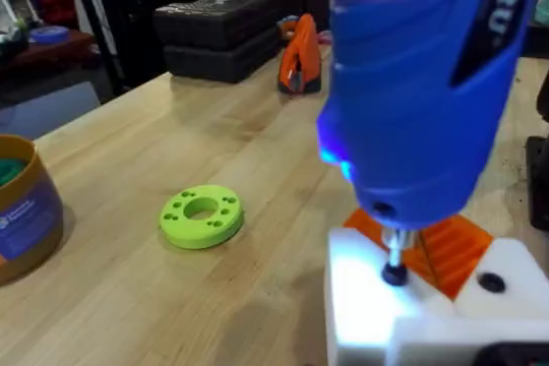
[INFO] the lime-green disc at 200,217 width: 8.5cm
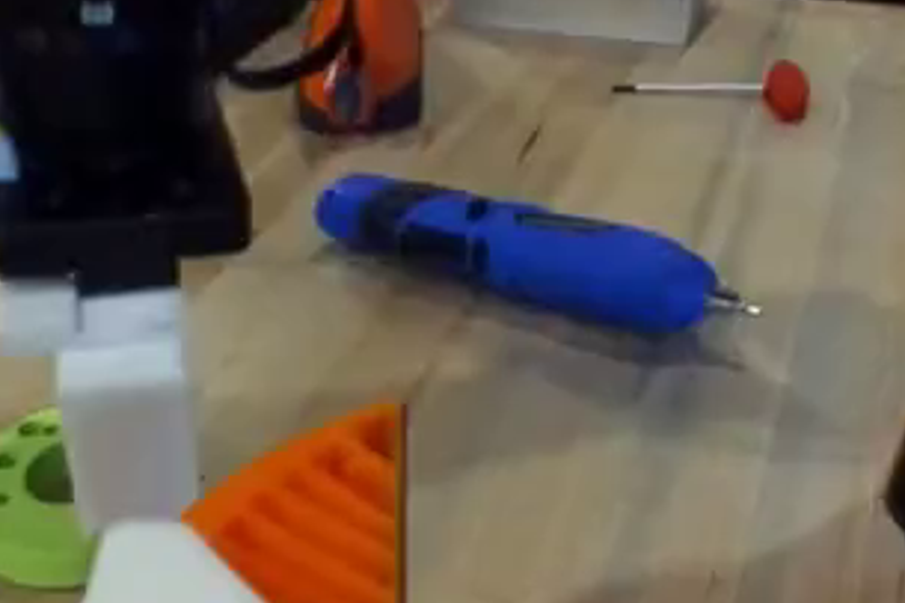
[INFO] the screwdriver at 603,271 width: 4.1cm
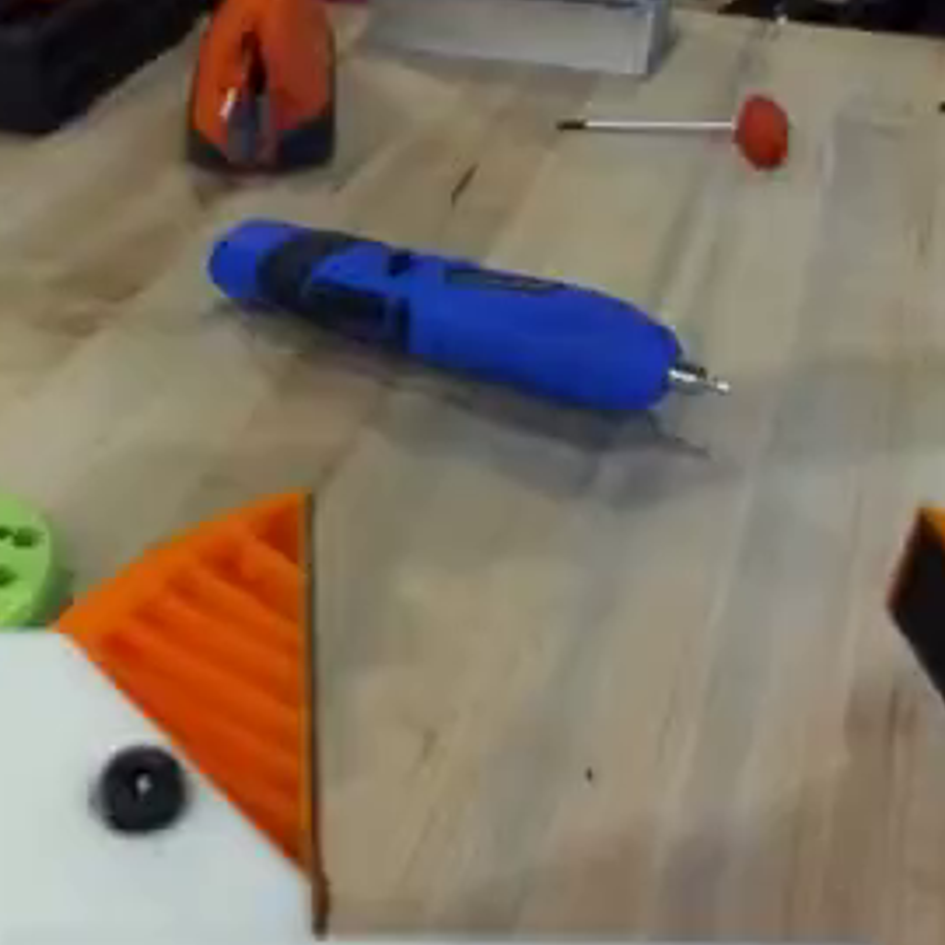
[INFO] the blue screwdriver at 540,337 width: 4.2cm
